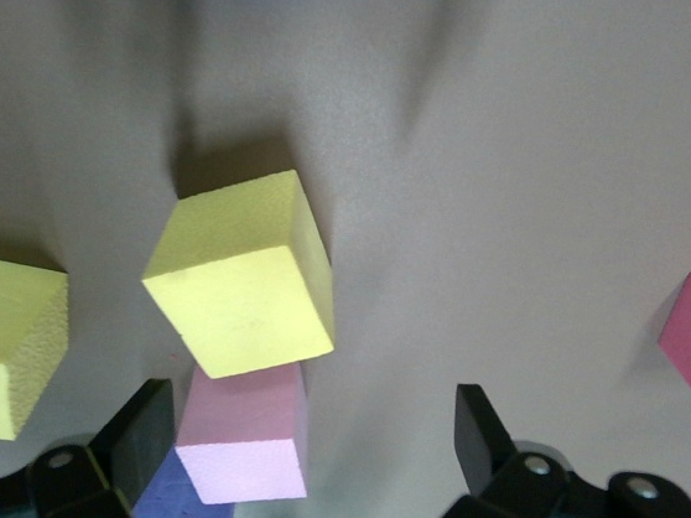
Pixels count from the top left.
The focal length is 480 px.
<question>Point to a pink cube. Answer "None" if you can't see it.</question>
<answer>(247, 439)</answer>
